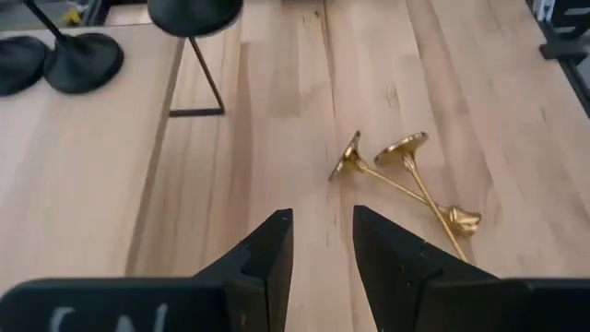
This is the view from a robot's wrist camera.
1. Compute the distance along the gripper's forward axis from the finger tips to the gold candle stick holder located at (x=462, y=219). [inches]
7.1
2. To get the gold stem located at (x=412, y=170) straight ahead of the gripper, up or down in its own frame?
down
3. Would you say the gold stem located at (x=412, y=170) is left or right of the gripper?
right
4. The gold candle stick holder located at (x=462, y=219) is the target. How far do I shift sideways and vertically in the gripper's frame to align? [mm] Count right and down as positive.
(164, 103)
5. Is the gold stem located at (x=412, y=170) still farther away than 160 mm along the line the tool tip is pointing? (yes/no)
yes
